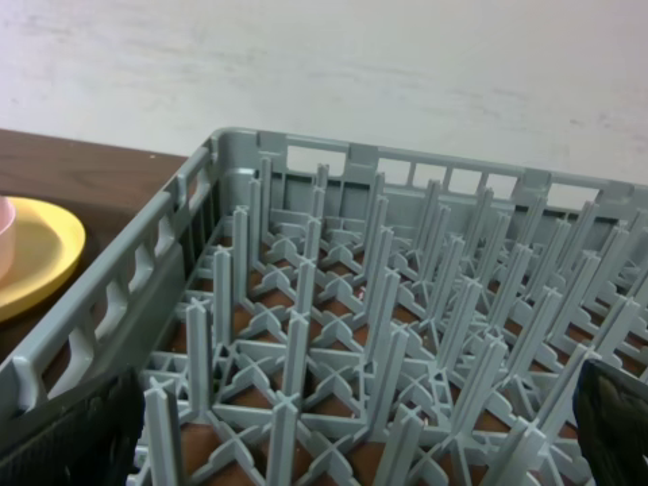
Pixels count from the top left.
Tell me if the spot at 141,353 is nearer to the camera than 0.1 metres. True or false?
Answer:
False
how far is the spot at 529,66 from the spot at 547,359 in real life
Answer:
354 millimetres
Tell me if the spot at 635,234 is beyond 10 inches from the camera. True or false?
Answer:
True
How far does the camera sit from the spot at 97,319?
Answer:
254 millimetres
